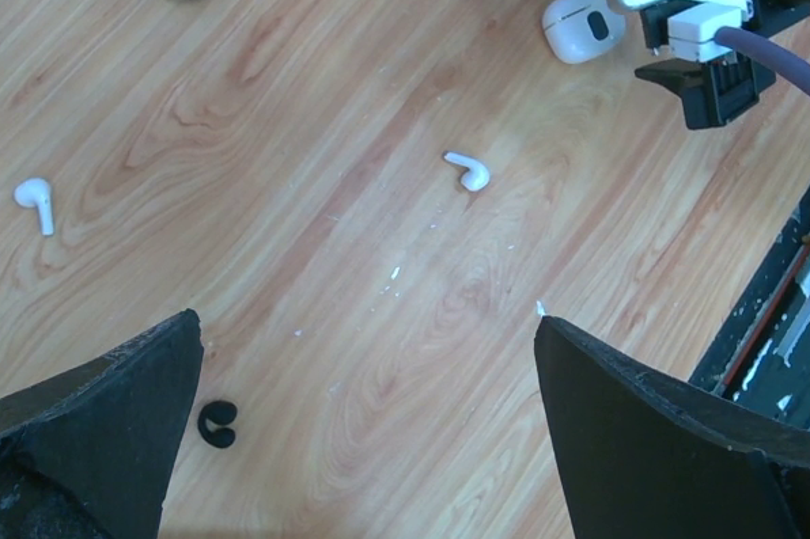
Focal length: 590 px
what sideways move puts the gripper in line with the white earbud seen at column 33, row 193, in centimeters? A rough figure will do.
18 cm left
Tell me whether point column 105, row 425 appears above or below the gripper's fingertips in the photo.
below
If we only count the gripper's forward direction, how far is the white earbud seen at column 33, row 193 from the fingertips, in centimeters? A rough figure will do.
15 cm
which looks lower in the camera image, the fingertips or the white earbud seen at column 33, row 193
the fingertips
